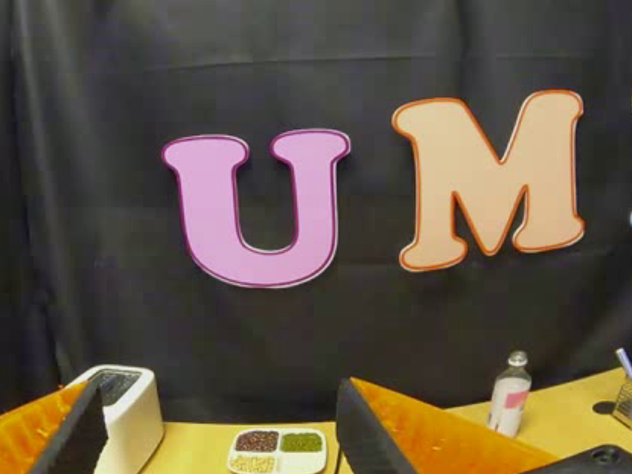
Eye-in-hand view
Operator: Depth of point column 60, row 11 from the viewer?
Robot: approximately 685 mm
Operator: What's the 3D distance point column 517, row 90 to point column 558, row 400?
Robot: approximately 638 mm
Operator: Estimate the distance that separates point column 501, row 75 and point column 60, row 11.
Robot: approximately 775 mm
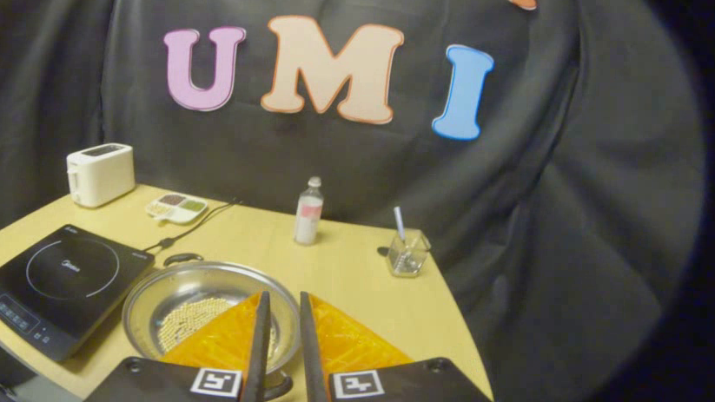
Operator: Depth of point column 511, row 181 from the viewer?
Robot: approximately 820 mm
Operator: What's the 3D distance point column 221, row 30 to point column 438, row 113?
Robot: approximately 673 mm
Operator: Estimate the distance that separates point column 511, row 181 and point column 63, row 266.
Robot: approximately 1160 mm
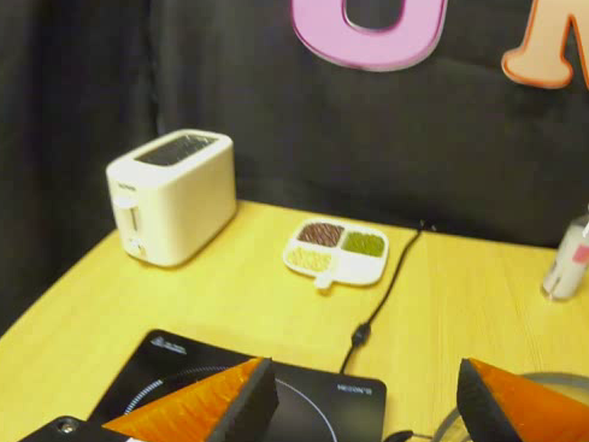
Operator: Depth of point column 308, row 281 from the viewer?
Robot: approximately 558 mm
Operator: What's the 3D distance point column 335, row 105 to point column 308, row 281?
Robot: approximately 339 mm
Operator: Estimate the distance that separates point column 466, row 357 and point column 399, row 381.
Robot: approximately 98 mm
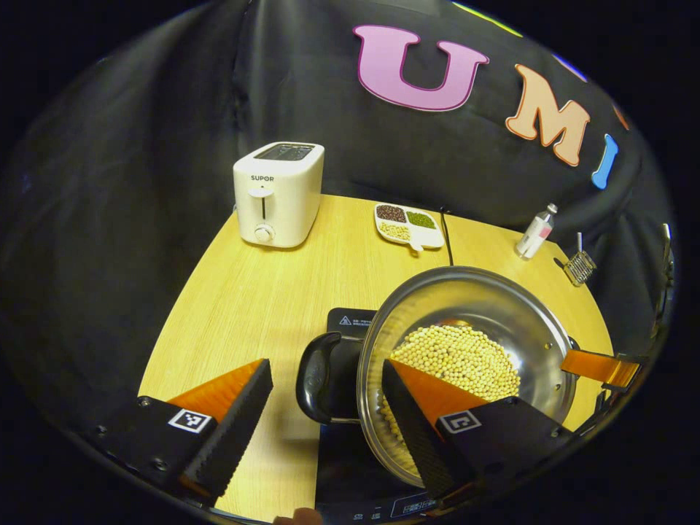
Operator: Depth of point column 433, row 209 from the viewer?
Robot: approximately 633 mm
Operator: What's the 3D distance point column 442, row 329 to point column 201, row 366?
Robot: approximately 275 mm
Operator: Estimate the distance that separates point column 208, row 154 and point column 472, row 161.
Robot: approximately 639 mm
